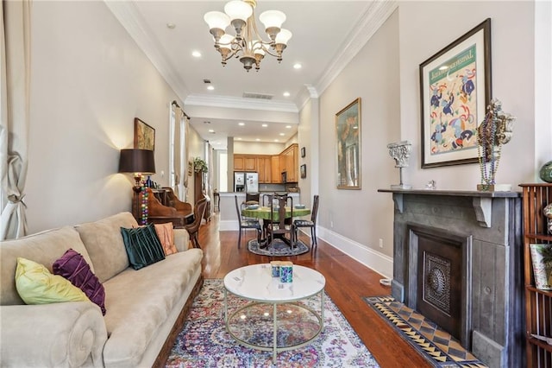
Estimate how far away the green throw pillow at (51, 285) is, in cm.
120.3
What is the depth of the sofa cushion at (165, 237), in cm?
271.7
